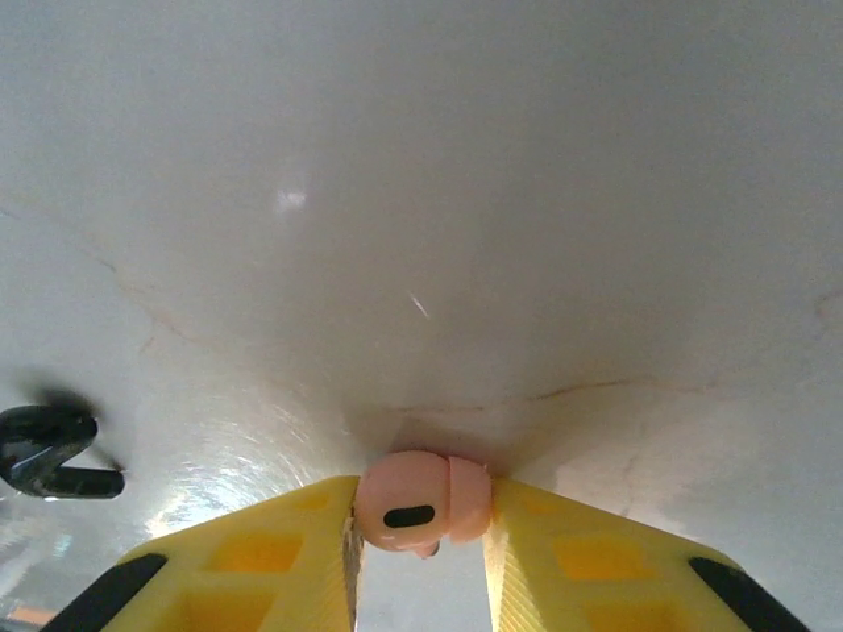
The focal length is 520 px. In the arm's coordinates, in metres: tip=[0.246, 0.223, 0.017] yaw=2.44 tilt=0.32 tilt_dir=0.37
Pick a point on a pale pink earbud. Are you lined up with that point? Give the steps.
Pale pink earbud: pixel (422, 500)
Spot straight below the gripper: (426, 501)
Offset right in the image ~ 0.001 m
Offset up in the image ~ 0.016 m
Image right, in the arm's axes = (cos(yaw), sin(yaw)) = (cos(2.44), sin(2.44)) = (-0.764, 0.645)
Image up, in the arm's axes = (-sin(yaw), cos(yaw)) = (-0.645, -0.764)
Move = offset right * image right + offset up * image up = 0.001 * (-0.764, 0.645) + 0.016 * (-0.645, -0.764) = (-0.011, -0.012) m
New position = tip + move = (0.246, 0.223) + (-0.011, -0.012) = (0.235, 0.211) m
Distance to move = sqrt((-0.011)**2 + (-0.012)**2) = 0.016 m
Lined up (within 0.02 m)? 0.016 < 0.02, so yes
